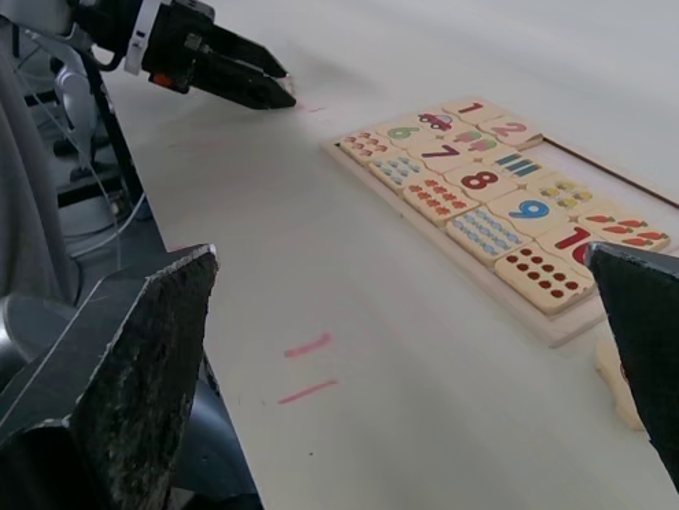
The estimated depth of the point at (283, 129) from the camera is 38.0 centimeters.
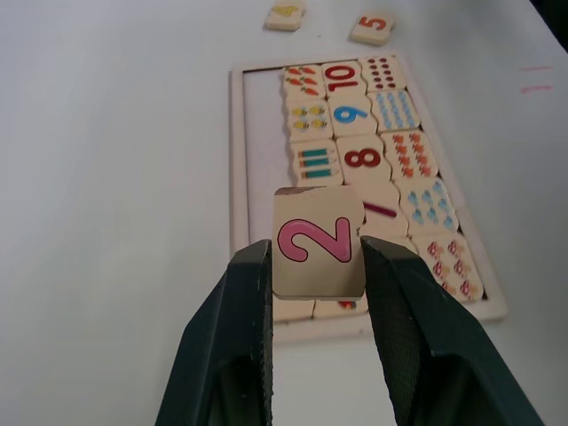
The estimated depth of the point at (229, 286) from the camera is 7.4 centimeters.
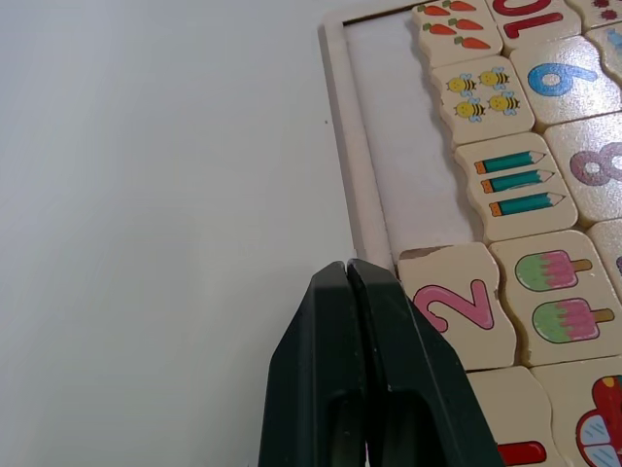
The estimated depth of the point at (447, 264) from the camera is 11.6 centimeters.
